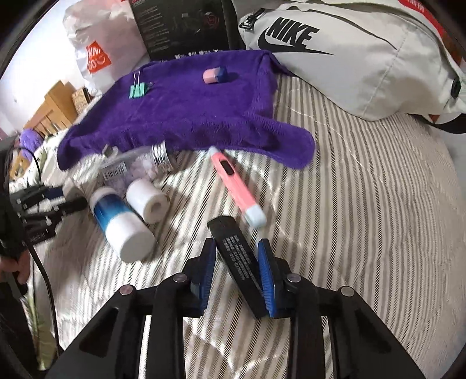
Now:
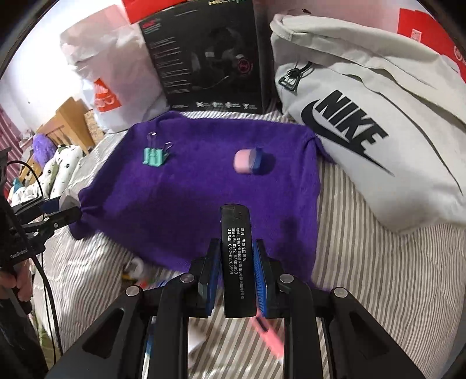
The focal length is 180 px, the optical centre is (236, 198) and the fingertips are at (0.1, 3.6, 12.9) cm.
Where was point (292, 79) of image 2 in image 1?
[250, 22]
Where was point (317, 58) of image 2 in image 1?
[267, 4]
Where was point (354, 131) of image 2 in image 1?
[295, 37]
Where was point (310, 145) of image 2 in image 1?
[265, 58]
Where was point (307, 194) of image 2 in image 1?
[262, 85]
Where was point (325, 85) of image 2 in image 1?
[271, 18]
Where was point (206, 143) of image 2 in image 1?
[181, 75]
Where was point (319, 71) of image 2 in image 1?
[269, 13]
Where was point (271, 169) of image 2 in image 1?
[234, 79]
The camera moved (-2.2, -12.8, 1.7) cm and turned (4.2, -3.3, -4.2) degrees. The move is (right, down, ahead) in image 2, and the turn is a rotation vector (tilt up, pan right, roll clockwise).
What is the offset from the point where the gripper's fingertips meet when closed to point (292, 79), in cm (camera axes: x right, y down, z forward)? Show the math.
In image 1: (250, 22)
Lens distortion: too large to triangulate
Depth by eye: about 21.2 cm
Right of the camera: about 8.2 cm
Down from the camera: about -17.4 cm
Offset = (right, down, depth) - fingertips = (8.2, -17.4, 21.2) - (0.1, 3.6, 12.9) = (8.1, -21.0, 8.3) cm
Between the fingers? no
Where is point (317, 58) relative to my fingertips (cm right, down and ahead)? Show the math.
In image 1: (267, 4)
Lens distortion: large, but it mostly cancels out here
Without the rotation = (267, 4) rotated by (-4.2, 3.3, 4.2) degrees = (288, 31)
Disparity in x = 288 - 317 = -29 px
Pixels from centre = 288 - 236 = 52 px
Depth = (focal length * move right - pixels from centre * move ahead) / disparity = (180 * (-2.2) - 52 * 1.7) / (-29) = (-396 - 88.4) / (-29) = -484.4 / (-29) = 16.7 cm
Right of the camera: about 10.7 cm
Down from the camera: about -18.7 cm
Offset = (right, down, depth) - fingertips = (10.7, -18.7, 16.7) - (0.1, 3.6, 12.9) = (10.6, -22.3, 3.8) cm
Between the fingers? no
